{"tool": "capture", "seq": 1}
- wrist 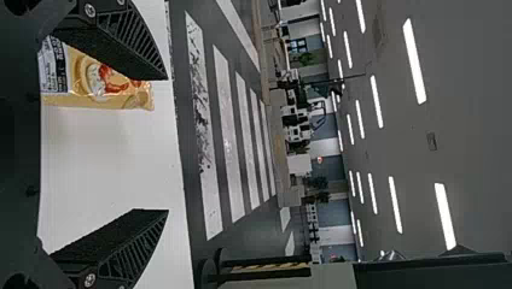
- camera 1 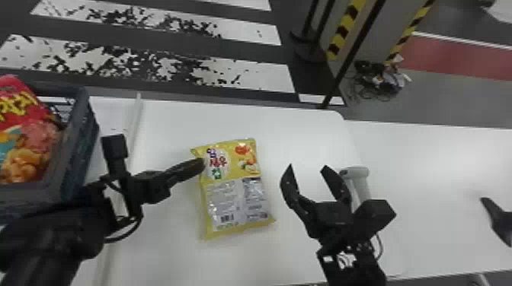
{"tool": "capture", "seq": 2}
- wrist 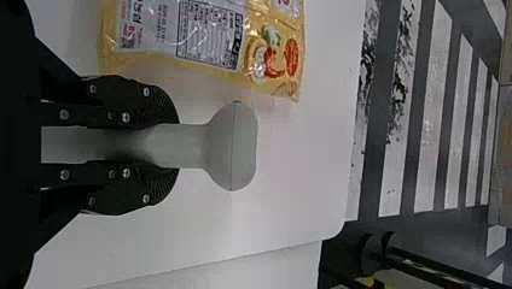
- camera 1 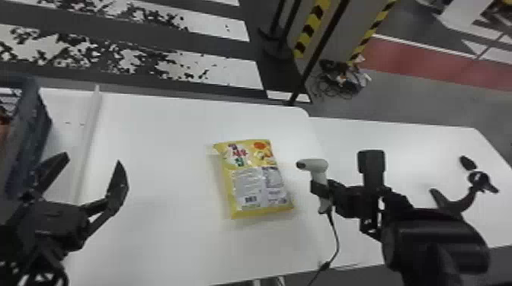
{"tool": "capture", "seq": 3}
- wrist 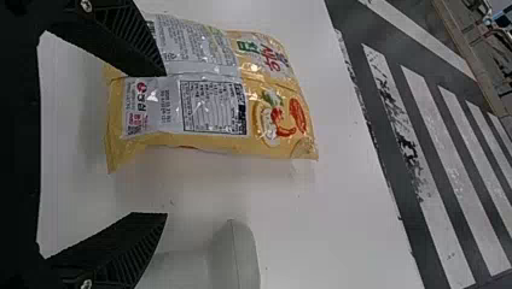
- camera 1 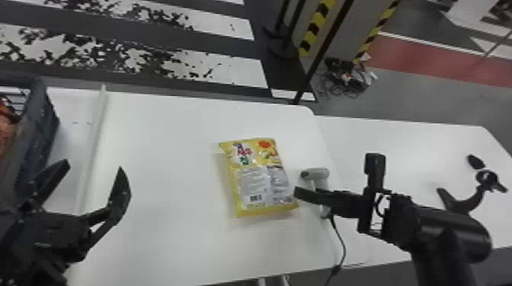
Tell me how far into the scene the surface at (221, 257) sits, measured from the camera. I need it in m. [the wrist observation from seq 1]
Approx. 2.55 meters
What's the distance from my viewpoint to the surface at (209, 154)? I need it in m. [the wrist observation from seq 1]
Approx. 2.69 meters
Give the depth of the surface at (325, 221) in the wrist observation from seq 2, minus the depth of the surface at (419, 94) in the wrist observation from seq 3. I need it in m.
-2.54 meters
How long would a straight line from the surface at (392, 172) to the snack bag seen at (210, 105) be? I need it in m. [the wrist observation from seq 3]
Approx. 2.03 meters
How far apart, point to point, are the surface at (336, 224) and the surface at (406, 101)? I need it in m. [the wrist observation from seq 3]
Approx. 2.78 meters
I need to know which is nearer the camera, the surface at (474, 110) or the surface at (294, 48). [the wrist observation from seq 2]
The surface at (294, 48)
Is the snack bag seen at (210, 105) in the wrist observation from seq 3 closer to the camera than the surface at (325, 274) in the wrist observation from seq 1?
Yes
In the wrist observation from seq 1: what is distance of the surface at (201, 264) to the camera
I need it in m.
Approx. 2.20 meters
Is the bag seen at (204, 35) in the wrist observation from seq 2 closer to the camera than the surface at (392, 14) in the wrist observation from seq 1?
Yes
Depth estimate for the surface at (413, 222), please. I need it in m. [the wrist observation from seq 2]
Approx. 2.62 meters
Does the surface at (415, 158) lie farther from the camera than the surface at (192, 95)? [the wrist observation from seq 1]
Yes
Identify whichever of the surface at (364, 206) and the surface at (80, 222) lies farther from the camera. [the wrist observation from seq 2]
The surface at (364, 206)
